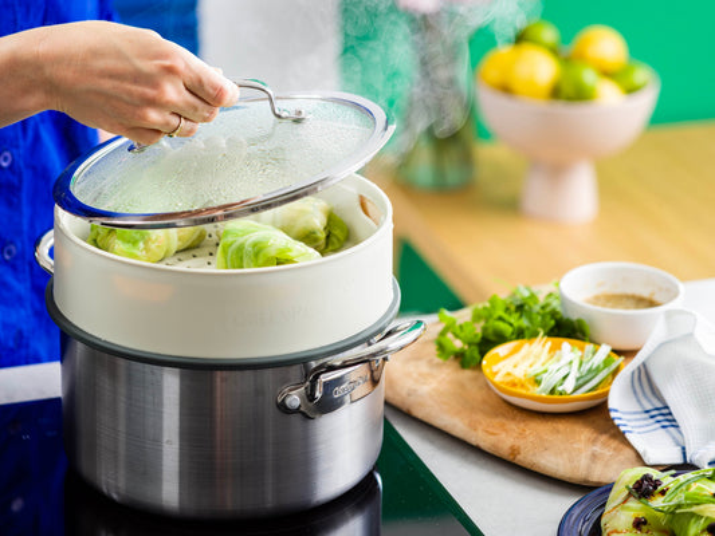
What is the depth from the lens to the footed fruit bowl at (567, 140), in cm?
265.9
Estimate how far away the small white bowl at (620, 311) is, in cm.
173.0
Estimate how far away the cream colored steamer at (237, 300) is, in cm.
136.7
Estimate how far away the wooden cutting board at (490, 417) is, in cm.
158.9
